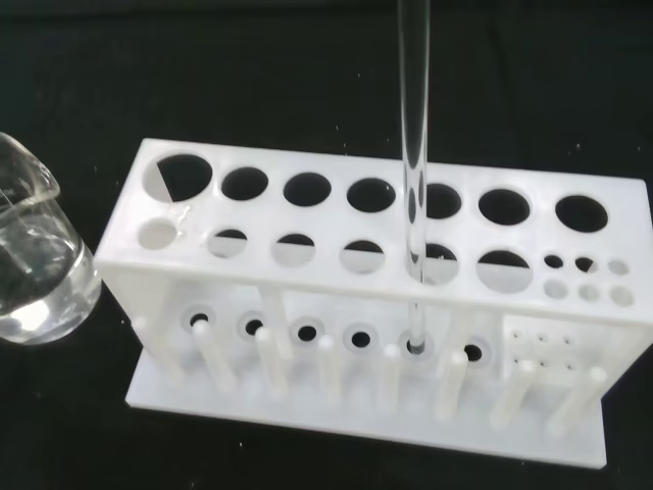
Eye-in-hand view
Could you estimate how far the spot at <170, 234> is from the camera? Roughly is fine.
The spot at <170, 234> sits about 27 cm away.
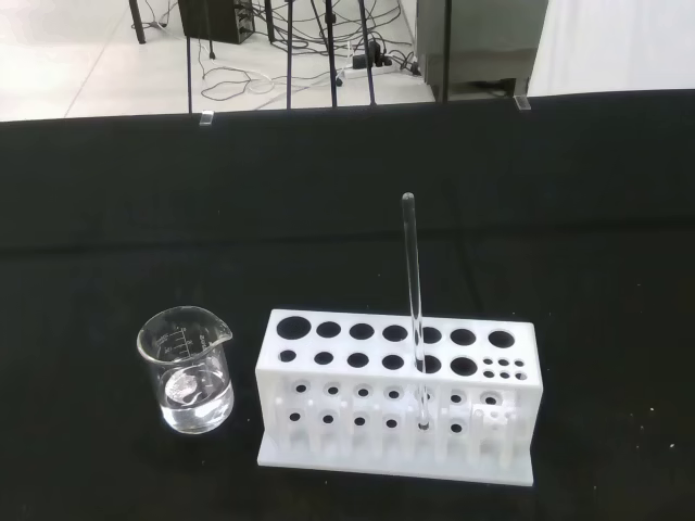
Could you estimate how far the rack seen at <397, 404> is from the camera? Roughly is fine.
The rack seen at <397, 404> sits about 53 cm away.
